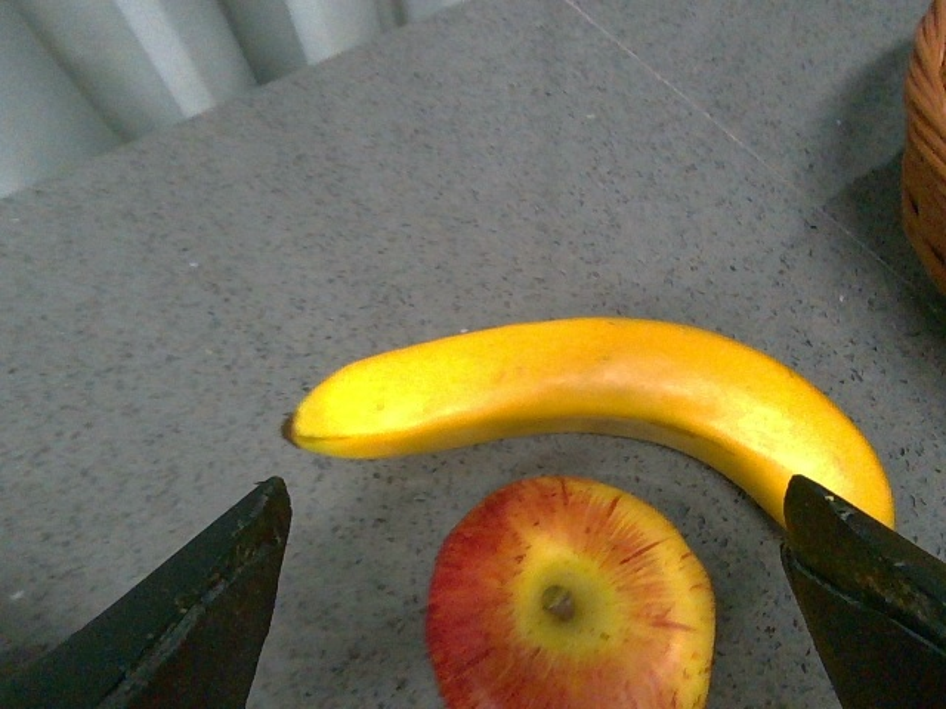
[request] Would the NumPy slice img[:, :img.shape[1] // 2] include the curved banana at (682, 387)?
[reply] No.
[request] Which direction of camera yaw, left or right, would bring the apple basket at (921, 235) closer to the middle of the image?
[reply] Right.
